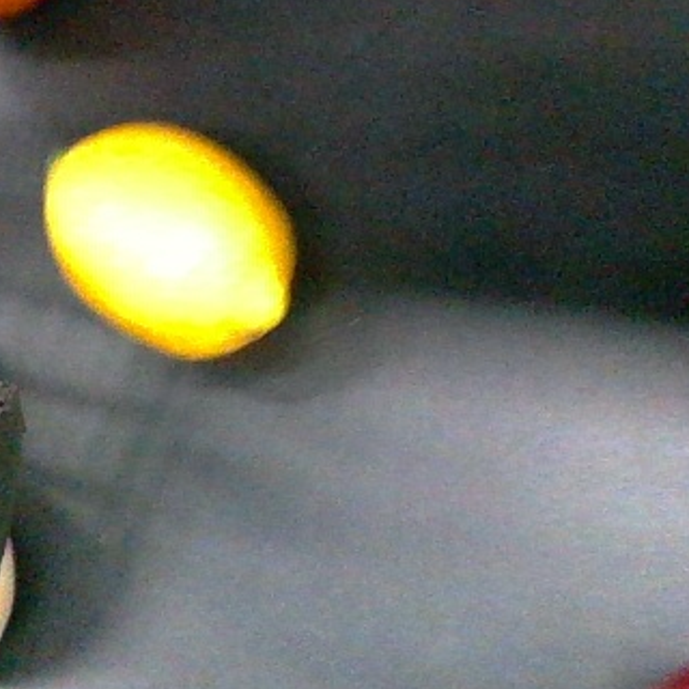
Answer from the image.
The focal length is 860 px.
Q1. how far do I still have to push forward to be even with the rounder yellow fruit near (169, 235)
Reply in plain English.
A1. I'd say 5.6 in.

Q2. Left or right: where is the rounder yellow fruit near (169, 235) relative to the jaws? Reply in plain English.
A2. Looks like left.

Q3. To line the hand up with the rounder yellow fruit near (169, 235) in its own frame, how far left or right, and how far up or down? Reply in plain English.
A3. It's 1.8 in to the left and 2.3 in down in the gripper's frame.

